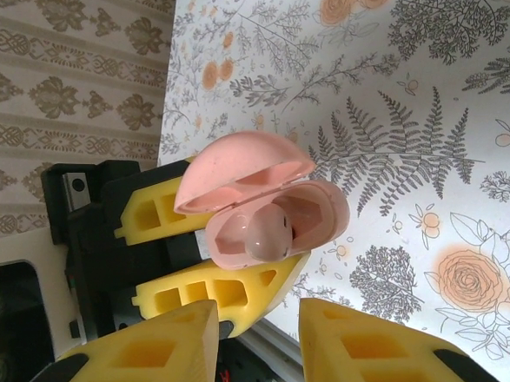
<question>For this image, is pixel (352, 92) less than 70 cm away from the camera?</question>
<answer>yes</answer>
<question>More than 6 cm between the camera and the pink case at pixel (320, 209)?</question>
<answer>yes</answer>
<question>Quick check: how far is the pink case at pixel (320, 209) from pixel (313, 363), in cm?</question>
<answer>4.1 cm</answer>
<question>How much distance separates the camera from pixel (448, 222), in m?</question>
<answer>Close to 0.227 m.</answer>
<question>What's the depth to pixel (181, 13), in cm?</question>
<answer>Around 54.8 cm.</answer>
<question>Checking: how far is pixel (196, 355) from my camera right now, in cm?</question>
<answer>Close to 6.5 cm.</answer>
